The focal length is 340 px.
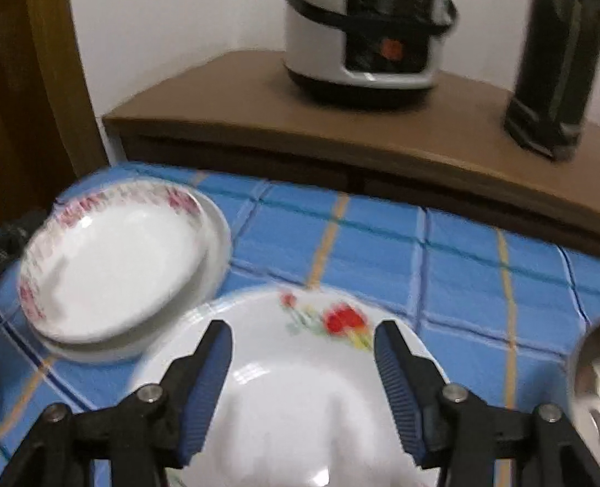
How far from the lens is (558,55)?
0.235m

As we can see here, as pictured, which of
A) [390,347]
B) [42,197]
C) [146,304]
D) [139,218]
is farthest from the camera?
[42,197]

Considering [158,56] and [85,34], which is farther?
[158,56]

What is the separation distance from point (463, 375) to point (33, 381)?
309mm

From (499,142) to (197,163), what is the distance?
1.207 ft

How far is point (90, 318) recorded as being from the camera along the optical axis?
0.226 meters

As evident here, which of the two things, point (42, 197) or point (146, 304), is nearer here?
point (146, 304)

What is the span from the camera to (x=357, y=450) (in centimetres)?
15.8

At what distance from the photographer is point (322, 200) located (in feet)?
1.048

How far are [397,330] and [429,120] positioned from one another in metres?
0.331

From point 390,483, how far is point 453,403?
4.26 inches

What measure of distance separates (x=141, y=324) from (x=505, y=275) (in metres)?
0.278

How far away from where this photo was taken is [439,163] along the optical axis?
0.301m

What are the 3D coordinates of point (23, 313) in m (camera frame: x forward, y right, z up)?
(0.225, -0.250, -0.063)

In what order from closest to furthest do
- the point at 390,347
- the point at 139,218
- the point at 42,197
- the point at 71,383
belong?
the point at 390,347 < the point at 71,383 < the point at 139,218 < the point at 42,197

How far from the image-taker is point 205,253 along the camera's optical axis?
0.262 m

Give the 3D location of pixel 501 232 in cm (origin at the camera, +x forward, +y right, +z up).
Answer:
(28.0, 19.1, 1.0)

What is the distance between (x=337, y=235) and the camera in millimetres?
282

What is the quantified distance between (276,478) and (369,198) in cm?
25.4

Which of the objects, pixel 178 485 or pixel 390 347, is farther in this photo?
pixel 178 485

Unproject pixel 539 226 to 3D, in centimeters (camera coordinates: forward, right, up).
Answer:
(29.3, 25.5, 1.8)

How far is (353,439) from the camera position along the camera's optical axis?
0.535ft

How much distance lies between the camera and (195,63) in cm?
57.6
